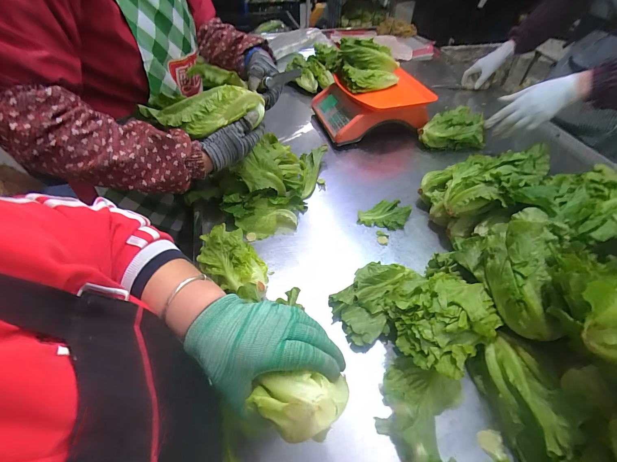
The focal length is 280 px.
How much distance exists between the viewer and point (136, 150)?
0.417 meters

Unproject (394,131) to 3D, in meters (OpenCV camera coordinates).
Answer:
(0.255, -0.294, 0.842)

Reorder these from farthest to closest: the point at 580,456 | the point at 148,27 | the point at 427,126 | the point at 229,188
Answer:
the point at 427,126 > the point at 229,188 > the point at 148,27 > the point at 580,456

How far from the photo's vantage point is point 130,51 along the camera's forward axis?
1.482 ft

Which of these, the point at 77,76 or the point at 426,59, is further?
the point at 426,59

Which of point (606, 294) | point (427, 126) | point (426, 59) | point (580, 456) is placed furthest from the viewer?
point (426, 59)

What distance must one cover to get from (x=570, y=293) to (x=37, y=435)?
0.470 meters

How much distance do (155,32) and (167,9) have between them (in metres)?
0.051

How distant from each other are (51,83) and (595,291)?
2.194 ft

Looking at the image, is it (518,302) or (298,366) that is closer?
(298,366)

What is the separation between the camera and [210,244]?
0.509m

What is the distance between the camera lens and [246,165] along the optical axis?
0.612 m

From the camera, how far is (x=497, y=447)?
373 millimetres

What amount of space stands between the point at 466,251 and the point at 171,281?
1.509ft

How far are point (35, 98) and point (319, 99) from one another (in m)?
0.752

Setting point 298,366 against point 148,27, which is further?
point 148,27

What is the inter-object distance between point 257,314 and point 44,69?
1.338 feet

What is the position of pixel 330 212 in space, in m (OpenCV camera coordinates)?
(0.051, -0.042, 0.662)

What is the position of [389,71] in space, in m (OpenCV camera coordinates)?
(0.235, -0.463, 0.823)

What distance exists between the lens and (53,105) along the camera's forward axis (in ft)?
1.207

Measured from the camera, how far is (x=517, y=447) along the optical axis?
36.8 centimetres

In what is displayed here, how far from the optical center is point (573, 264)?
32.8cm

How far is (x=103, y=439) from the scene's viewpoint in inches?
6.59
